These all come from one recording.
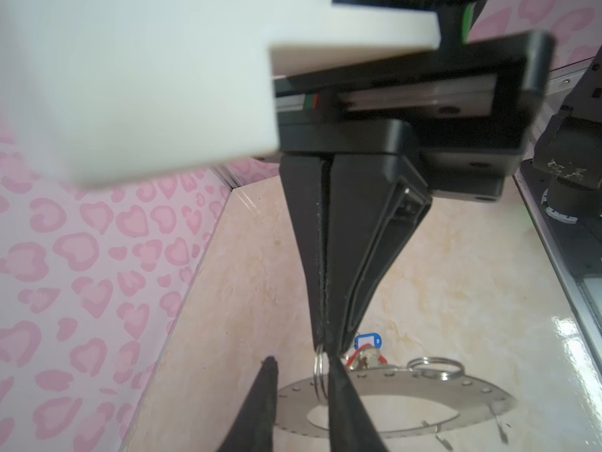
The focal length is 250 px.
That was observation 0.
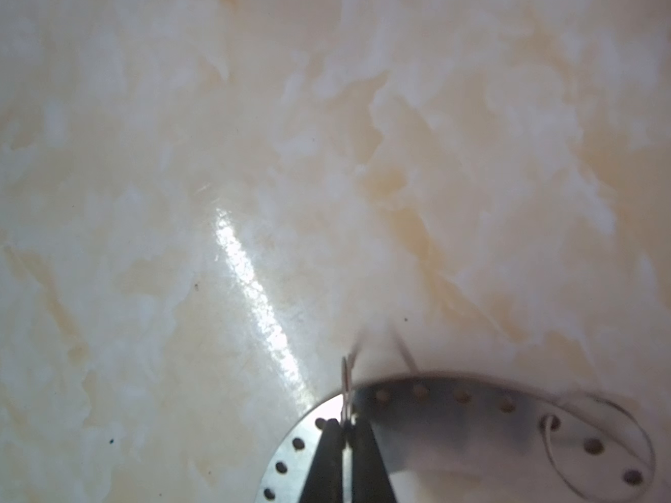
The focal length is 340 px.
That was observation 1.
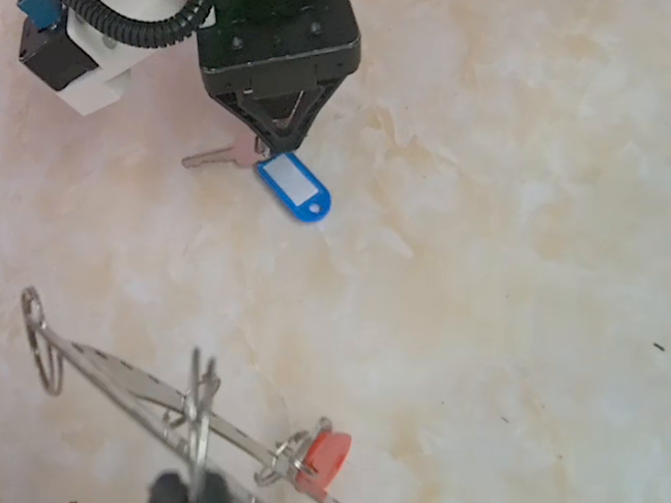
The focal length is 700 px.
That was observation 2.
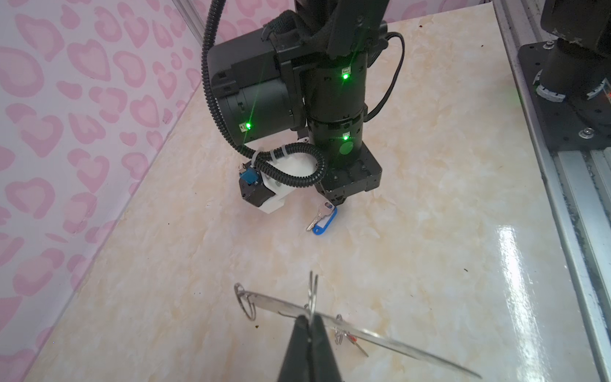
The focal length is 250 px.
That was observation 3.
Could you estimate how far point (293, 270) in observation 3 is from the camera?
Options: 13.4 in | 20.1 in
13.4 in
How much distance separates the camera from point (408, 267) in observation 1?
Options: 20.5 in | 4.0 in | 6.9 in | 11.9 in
4.0 in
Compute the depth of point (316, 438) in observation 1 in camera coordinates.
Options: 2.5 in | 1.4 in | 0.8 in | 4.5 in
4.5 in
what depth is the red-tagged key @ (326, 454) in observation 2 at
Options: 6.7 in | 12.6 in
12.6 in
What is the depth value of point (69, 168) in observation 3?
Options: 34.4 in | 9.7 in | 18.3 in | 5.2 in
18.3 in
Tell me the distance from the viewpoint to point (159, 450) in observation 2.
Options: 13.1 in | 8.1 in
13.1 in
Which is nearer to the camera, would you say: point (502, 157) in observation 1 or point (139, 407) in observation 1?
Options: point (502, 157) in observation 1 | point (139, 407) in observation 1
point (502, 157) in observation 1
